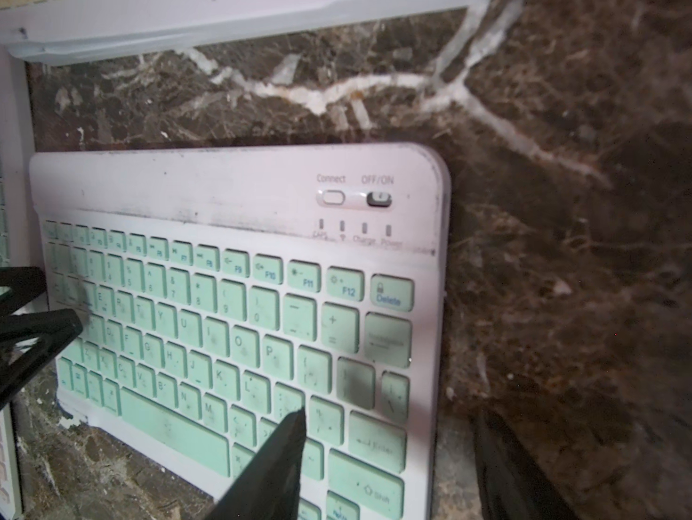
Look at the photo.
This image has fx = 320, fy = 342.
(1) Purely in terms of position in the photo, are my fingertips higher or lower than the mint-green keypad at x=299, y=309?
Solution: In the photo, the fingertips appear lower than the mint-green keypad at x=299, y=309.
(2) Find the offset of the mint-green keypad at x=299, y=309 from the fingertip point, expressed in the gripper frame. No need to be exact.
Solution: It's 0.03 m to the left, 0.02 m up and 0.02 m forward.
